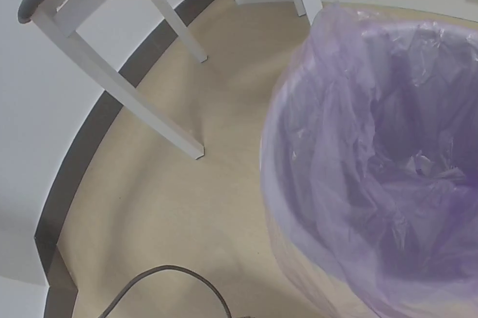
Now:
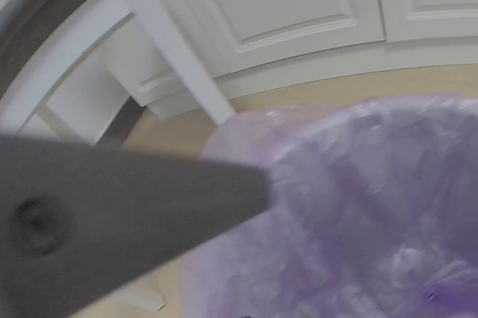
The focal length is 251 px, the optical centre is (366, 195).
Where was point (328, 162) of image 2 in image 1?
[392, 51]
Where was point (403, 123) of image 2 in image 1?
[451, 42]
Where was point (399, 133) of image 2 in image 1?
[446, 48]
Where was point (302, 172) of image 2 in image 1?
[371, 53]
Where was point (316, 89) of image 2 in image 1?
[392, 15]
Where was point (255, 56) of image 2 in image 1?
out of view
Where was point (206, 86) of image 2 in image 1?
out of view
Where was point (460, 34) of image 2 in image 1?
out of view
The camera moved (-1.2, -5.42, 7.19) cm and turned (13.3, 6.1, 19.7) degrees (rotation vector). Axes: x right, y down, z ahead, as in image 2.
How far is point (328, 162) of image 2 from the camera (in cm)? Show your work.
In image 1: (392, 51)
Lens distortion: too large to triangulate
Estimated depth ≈ 16.5 cm
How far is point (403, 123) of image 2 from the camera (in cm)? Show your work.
In image 1: (451, 42)
Lens distortion: too large to triangulate
Estimated depth ≈ 15.4 cm
